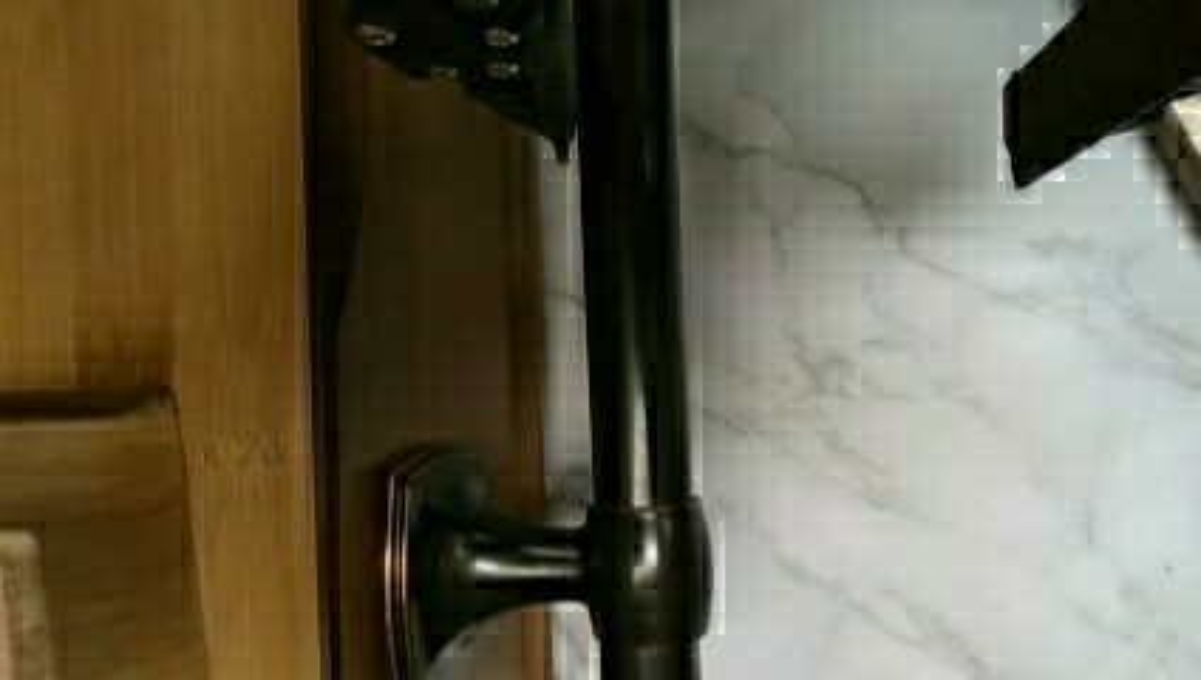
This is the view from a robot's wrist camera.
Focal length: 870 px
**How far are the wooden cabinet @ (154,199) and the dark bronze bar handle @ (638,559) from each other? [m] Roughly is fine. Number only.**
0.12

